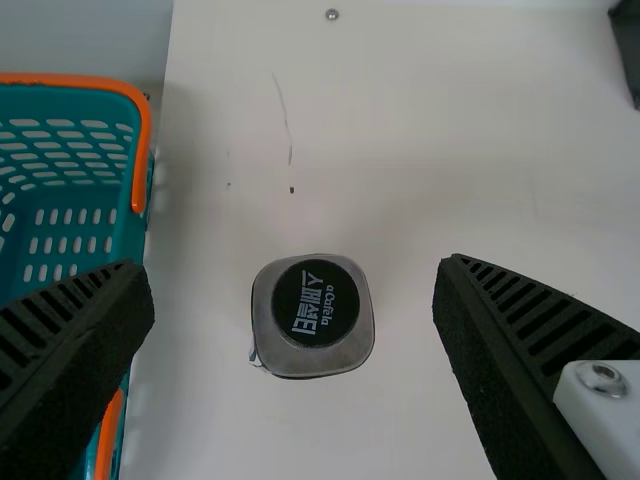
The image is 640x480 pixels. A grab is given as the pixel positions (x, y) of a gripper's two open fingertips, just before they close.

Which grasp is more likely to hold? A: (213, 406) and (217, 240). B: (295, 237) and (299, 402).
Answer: B

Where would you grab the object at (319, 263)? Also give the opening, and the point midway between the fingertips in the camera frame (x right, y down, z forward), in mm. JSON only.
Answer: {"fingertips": [[267, 251], [332, 388]], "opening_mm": 74, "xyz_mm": [-11, 41, 194]}

